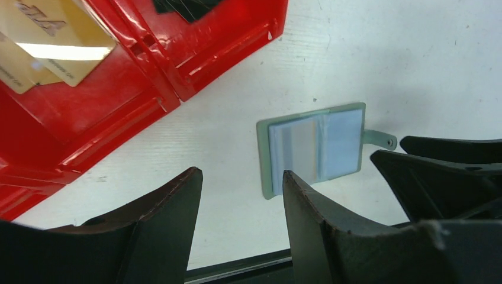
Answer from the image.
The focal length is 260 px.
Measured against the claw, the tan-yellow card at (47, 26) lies left.
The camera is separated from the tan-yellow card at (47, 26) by 8 inches.
